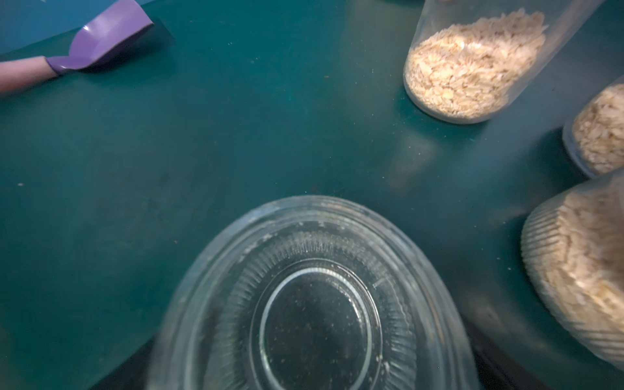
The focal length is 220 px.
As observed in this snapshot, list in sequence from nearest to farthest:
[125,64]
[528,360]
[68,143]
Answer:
[528,360], [68,143], [125,64]

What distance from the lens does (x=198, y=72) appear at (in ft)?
0.709

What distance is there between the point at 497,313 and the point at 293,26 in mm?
296

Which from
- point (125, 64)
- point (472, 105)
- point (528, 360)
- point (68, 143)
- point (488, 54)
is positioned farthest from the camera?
point (125, 64)

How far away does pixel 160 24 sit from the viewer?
26.5 centimetres

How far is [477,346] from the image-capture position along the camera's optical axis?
6.1 centimetres

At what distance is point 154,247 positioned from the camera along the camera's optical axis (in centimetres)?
13.4

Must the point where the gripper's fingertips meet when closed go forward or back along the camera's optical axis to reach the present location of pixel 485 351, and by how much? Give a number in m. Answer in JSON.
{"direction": "back", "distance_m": 0.036}

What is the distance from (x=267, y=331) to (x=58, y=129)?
23.6 centimetres

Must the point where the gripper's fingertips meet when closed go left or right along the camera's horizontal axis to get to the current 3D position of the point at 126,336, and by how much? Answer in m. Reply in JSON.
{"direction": "left", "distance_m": 0.096}

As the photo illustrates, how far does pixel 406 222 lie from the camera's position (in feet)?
0.455

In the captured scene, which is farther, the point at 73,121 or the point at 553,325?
the point at 73,121

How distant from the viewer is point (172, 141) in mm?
174

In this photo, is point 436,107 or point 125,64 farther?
point 125,64

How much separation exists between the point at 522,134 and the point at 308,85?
178 mm

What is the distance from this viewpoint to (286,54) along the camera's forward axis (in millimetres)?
228

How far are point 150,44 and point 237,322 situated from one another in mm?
290

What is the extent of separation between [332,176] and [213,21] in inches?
9.77

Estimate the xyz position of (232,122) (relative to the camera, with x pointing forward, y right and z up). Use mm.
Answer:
(183, -67, 47)

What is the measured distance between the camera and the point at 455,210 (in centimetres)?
14.2

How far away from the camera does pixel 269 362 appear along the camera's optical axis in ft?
0.315

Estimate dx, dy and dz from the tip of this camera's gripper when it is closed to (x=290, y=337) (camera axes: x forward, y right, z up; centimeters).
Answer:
(0.6, -1.1, -1.6)

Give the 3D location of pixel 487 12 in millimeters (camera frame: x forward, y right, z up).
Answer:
(115, 92, 83)

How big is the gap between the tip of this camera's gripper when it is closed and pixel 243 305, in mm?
33

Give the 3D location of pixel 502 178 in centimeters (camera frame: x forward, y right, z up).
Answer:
(15.2, 13.3, 0.2)

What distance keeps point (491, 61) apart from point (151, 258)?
0.755ft

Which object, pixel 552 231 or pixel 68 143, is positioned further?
pixel 68 143
